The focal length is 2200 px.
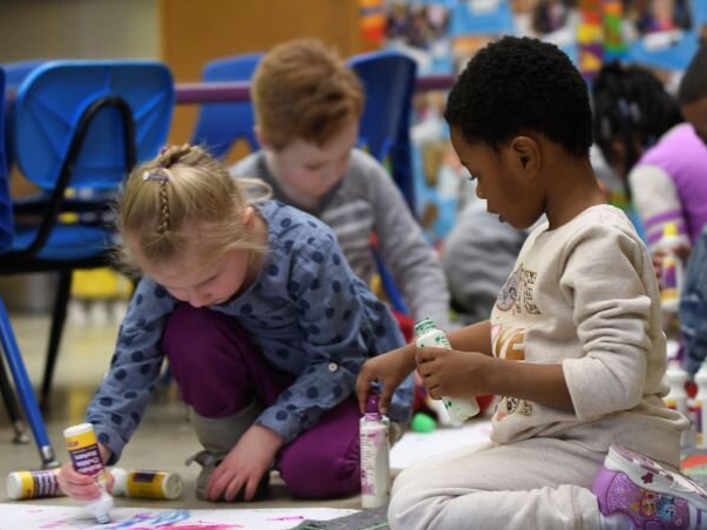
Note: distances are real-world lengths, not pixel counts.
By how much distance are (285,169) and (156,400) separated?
1.39 meters

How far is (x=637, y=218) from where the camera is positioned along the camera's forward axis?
864cm

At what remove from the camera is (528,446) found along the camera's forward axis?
3.11 meters

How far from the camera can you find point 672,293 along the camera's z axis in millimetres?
5261

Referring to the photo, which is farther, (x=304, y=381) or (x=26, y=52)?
(x=26, y=52)

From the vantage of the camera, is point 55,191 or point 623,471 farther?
point 55,191

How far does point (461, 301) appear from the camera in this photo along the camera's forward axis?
6.58 meters

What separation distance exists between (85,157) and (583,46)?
4864mm

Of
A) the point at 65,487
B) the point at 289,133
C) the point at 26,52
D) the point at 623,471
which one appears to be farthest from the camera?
the point at 26,52

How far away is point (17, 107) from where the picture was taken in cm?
533

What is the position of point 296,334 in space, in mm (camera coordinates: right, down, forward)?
(-104, 126, 3967)

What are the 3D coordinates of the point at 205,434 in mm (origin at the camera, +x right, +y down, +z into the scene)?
(-272, 312, 4050)

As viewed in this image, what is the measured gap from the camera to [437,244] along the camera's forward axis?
10.8 m

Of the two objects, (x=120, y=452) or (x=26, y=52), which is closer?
(x=120, y=452)

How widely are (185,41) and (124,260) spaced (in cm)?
795

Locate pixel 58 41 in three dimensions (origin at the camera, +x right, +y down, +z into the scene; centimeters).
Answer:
(-208, -157, 1550)

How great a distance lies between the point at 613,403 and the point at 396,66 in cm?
364

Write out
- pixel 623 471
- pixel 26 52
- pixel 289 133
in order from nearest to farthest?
pixel 623 471 → pixel 289 133 → pixel 26 52

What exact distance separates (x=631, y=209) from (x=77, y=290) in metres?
6.93

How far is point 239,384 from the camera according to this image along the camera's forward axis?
3.98m

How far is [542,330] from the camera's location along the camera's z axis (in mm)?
3058

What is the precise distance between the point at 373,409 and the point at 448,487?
1.98 feet

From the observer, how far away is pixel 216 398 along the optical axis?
3956mm
